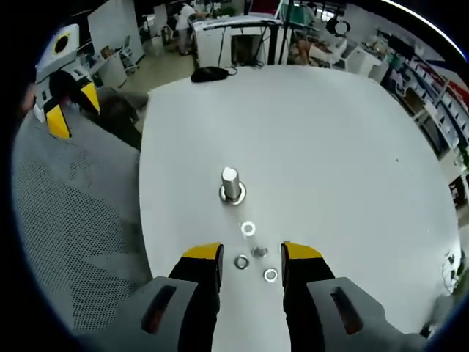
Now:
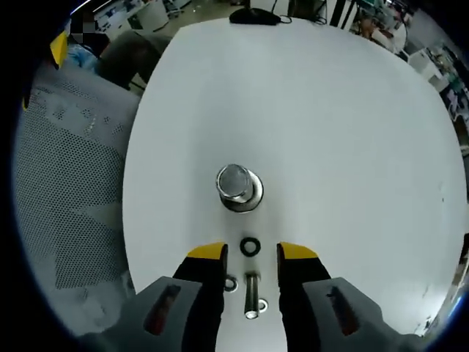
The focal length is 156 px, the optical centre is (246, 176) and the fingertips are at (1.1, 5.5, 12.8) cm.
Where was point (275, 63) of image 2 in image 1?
[233, 109]
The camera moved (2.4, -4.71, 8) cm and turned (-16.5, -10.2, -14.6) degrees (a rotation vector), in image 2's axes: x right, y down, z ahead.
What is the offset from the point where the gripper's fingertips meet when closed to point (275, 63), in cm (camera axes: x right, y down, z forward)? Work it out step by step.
Match in image 1: (233, 109)
Lens distortion: too large to triangulate
Depth ≈ 17.8 cm
Right of the camera ≈ 4.1 cm
Down from the camera ≈ -16.3 cm
From the fingertips = (right, down, depth) - fingertips = (4.1, -16.3, 17.8) - (1.1, 5.5, 12.8) = (3.0, -21.8, 5.0) cm
Would closing now pinch that exact spot? no
